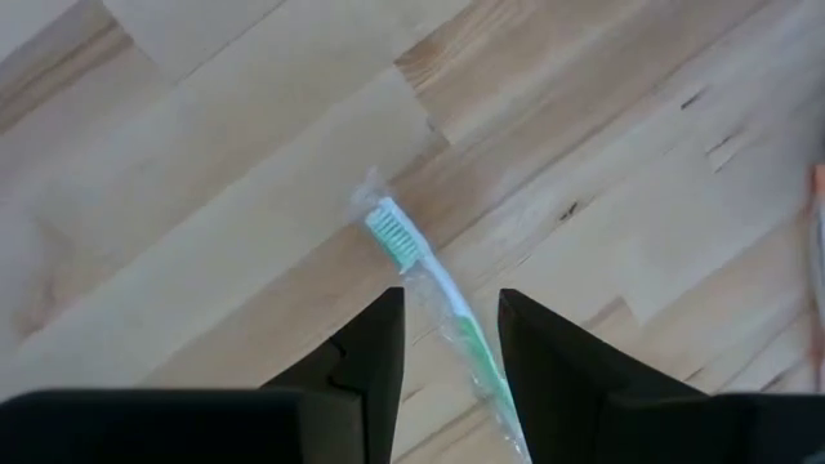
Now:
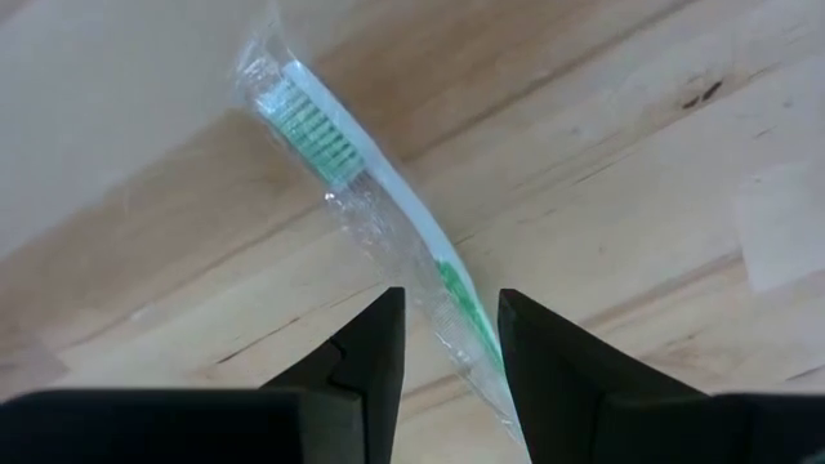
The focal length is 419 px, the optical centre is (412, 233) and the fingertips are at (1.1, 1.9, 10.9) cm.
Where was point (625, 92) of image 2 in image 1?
[527, 215]
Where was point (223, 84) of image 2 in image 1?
[341, 208]
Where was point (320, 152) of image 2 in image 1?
[398, 247]
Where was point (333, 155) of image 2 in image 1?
[405, 248]
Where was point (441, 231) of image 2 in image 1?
[461, 295]
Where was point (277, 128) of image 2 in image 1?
[376, 233]
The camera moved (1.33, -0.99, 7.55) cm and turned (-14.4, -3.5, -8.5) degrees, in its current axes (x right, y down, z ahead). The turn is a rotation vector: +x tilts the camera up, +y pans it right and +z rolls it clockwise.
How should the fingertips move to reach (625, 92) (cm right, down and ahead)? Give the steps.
Match in image 1: (527, 215)
Lens distortion: small
With the camera's turn undone = (527, 215) rotated by (14.4, 3.5, 8.5) degrees = (570, 126)
Parallax in x = 570 − 625 = -55 px
Pixels from centre = 570 − 412 = 158 px
Depth = (focal length × move right − pixels from centre × move ahead) ÷ parallax = (419 × 1.33 − 158 × 7.55) ÷ (-55) = (557.27 − 1192.9) ÷ (-55) = -635.63 ÷ (-55) = 11.6 cm
Right of the camera = (x − centre x) × depth ÷ focal length = (625 − 412) × 11.6 ÷ 419 = 5.9 cm
Down from the camera = (y − centre y) × depth ÷ focal length = (92 − 233) × 11.6 ÷ 419 = -3.9 cm
Offset = (right, down, depth) − fingertips = (5.9, -3.9, 11.6) − (1.1, 1.9, 10.9) = (4.8, -5.8, 0.7) cm
Is that point where the fingertips would close? no
